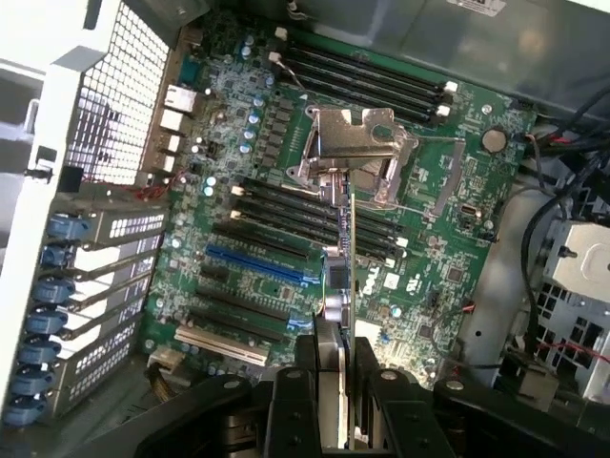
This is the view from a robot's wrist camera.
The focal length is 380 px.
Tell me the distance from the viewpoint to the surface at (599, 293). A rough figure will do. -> about 10 in
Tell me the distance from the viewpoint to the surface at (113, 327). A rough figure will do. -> about 12 in
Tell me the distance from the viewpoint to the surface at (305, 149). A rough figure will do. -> about 13 in
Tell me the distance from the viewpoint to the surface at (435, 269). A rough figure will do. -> about 13 in
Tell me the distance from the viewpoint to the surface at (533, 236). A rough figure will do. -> about 13 in
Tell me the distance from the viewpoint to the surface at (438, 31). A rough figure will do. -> about 10 in
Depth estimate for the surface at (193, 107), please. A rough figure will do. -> about 12 in
